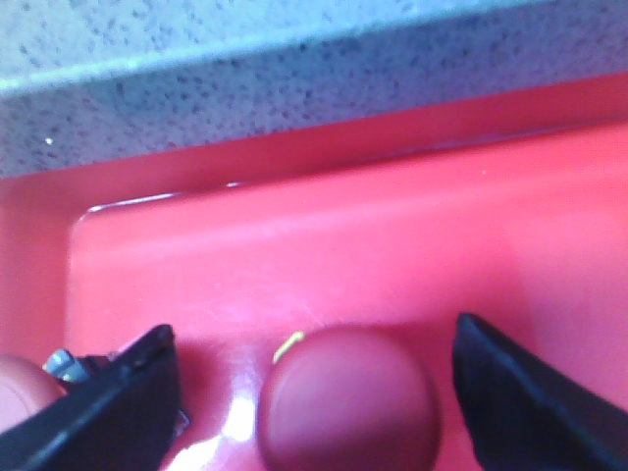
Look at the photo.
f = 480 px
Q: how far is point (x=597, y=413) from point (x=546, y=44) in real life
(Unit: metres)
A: I'd say 0.094 m.
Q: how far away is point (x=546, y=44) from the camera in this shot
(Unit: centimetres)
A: The camera is 12.6 cm from point (x=546, y=44).
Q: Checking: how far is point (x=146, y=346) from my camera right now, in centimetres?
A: I'd estimate 10.1 cm.
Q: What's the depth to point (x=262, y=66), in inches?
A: Looks like 4.7 in.
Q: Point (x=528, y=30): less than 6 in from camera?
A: yep
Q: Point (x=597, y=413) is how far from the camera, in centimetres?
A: Roughly 7.4 cm from the viewpoint.
